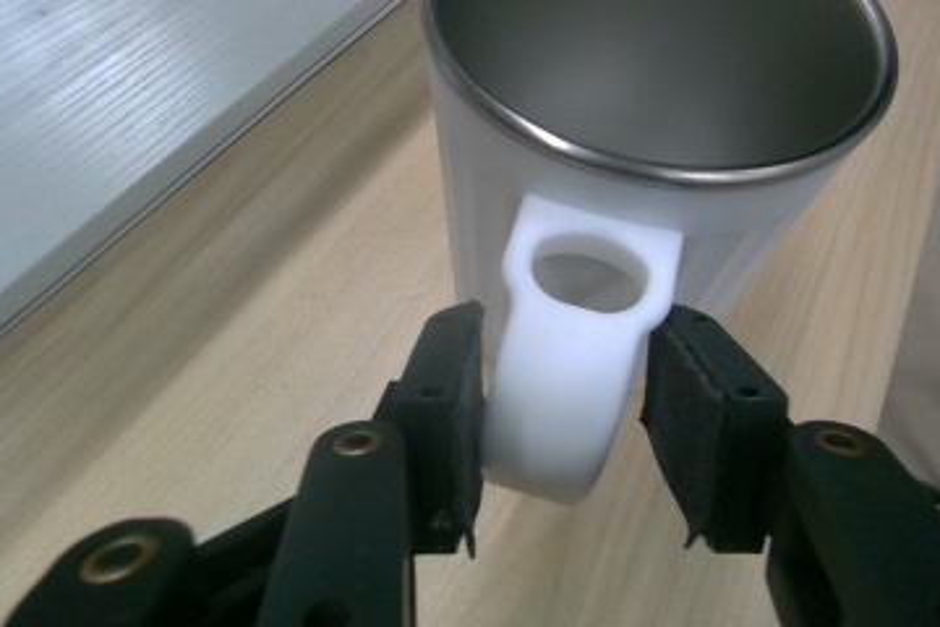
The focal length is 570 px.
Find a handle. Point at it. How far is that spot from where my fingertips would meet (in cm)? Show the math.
Where the fingertips would meet: pixel (560, 351), depth ≈ 11.4 cm
Handle: pixel (567, 359), depth ≈ 8.5 cm
Ahead = object depth - fingertip depth = 8.5 - 11.4 = -2.9 cm
Right of the fingertips ≈ -0.1 cm
Down from the fingertips ≈ -0.1 cm
Total distance = √(ahead² + right² + down²) = √((-2.9)² + (-0.1)² + (-0.1)²) = 2.9 cm
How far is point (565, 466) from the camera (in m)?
0.084
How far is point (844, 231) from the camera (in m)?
0.214
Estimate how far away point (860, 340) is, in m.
0.191
